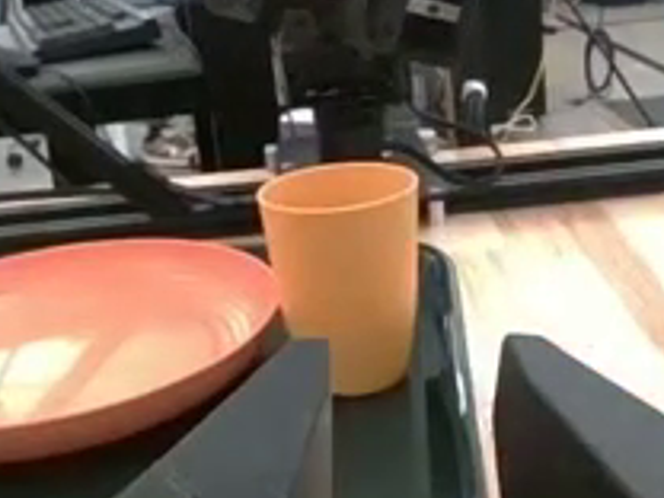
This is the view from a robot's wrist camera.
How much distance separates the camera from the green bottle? Not in frame.
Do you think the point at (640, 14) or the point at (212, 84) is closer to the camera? The point at (212, 84).
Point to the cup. (336, 276)
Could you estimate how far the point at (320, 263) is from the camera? 0.487 m.
